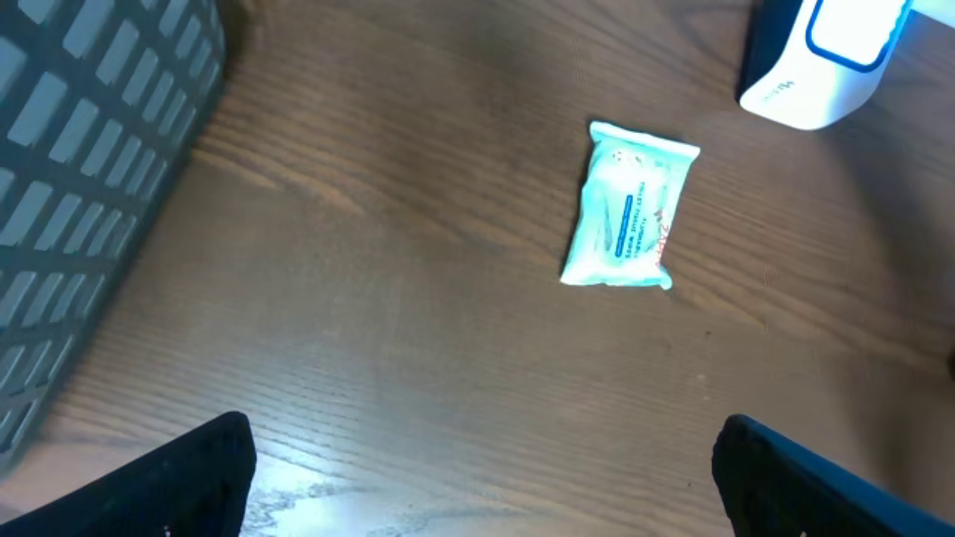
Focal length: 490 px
How far ahead of the fingertips, along the approach axis, is the pale green toilet tissue pack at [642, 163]?
Options: 63 centimetres | 29 centimetres

29 centimetres

With a tolerance of 5 centimetres, is the gripper pointed at the pale green toilet tissue pack?
Options: Yes | No

No

